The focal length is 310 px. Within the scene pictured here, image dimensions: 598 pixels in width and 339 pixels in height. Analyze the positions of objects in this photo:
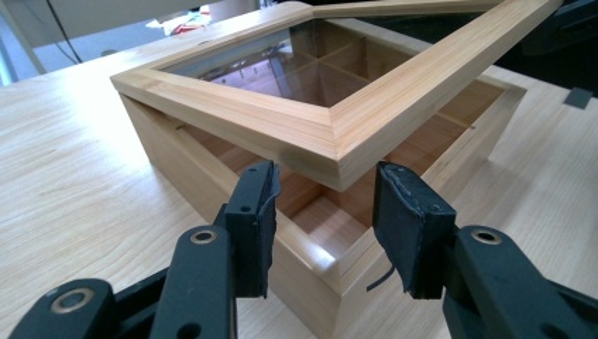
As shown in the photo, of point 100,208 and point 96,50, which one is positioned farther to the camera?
point 96,50

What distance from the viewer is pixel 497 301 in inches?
1.98

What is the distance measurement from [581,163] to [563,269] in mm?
134

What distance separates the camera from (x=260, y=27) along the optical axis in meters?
0.314

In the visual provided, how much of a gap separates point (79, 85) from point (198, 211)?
0.960ft

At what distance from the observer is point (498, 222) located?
0.239m

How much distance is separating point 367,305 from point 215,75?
22.4 cm

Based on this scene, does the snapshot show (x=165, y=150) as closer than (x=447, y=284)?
No

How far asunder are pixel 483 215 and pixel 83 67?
0.523 metres

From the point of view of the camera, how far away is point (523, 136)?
314 mm

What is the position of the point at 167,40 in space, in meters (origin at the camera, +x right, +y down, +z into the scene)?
(-0.215, -0.211, 0.496)

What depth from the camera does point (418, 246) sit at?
71mm

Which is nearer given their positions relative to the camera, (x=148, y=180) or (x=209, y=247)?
(x=209, y=247)

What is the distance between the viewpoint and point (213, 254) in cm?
6.3

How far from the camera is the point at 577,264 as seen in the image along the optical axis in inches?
8.38

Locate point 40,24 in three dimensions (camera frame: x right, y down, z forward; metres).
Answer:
(-1.045, -0.585, 1.228)

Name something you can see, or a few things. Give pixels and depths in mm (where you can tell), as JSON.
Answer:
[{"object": "box", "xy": [177, 163], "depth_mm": 215}, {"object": "lid", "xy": [282, 120]}]

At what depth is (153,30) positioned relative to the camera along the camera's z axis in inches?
89.15
